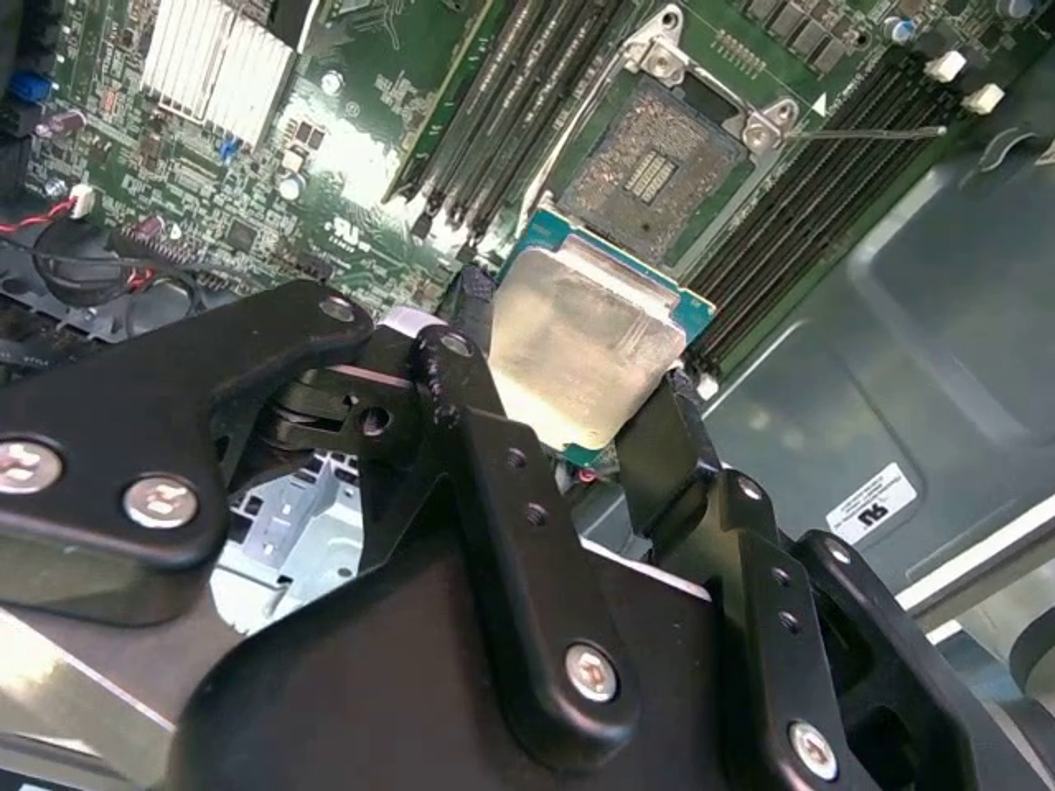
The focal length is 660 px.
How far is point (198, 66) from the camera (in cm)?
23.3
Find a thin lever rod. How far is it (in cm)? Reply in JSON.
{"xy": [877, 134], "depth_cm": 24.2}
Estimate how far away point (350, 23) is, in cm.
23.1
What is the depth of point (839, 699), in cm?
9.8
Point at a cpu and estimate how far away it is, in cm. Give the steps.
Location: (586, 350)
Edges: (495, 295), (655, 388)
Size in the image = sqrt((655 - 495)^2 + (388 - 295)^2) = 185 px
Physical size ≈ 4.2 cm
Depth = focal length * physical size / size in the image = 660 * 4.2 / 185 = 15.0 cm
